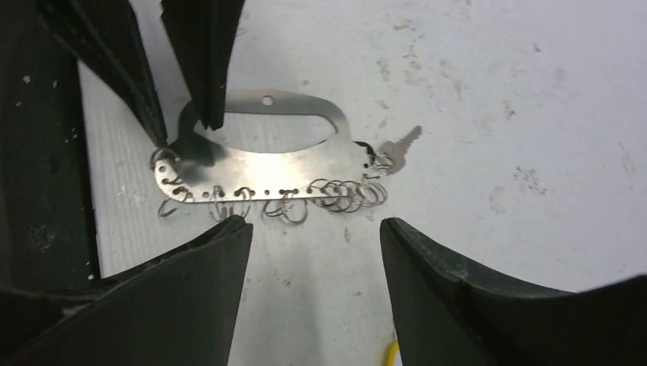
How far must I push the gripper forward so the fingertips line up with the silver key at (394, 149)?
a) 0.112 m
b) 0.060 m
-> a
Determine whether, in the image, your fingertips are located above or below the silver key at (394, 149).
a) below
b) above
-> a
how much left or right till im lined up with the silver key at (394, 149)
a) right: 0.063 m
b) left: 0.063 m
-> a
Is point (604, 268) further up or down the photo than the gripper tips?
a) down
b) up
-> a
